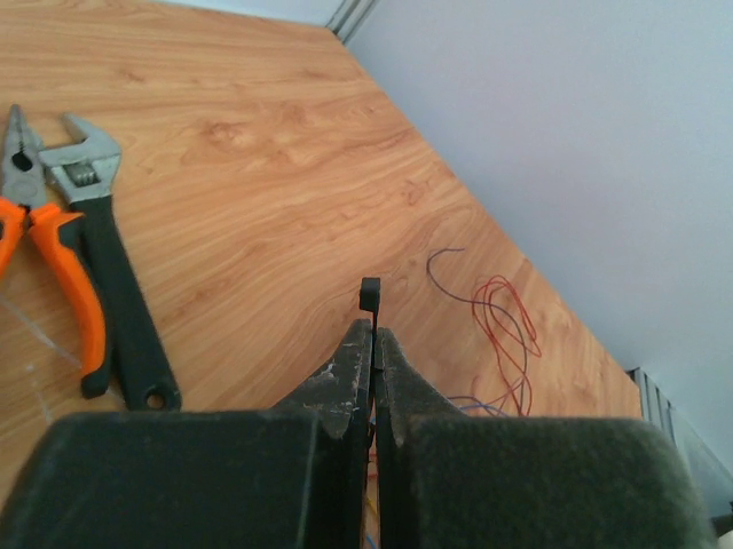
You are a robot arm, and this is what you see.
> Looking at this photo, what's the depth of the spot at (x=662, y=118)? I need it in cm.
Maybe 58 cm.
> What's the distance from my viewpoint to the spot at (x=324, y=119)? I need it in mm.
489 mm.
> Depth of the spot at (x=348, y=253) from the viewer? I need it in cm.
38 cm, roughly.
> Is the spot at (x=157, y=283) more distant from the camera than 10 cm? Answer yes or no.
yes
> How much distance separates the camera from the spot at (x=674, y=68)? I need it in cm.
That's 56 cm.
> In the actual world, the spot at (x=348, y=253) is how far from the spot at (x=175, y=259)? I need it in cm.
My estimate is 15 cm.
